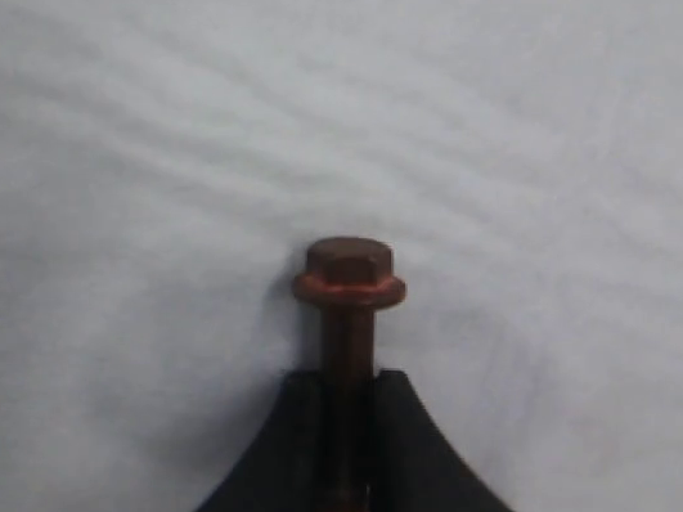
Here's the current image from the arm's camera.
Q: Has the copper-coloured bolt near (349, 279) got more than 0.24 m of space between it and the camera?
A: no
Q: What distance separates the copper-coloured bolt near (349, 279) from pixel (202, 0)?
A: approx 0.054 m
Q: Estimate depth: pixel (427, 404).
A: Pixel (427, 404) sits about 0.132 m away.
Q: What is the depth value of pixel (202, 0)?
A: 0.106 m or so.
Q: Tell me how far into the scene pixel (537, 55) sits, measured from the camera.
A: It's about 0.127 m away.
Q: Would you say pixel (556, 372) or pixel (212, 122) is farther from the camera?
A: Pixel (556, 372) lies farther out.
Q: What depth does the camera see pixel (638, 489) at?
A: Somewhere near 0.153 m.
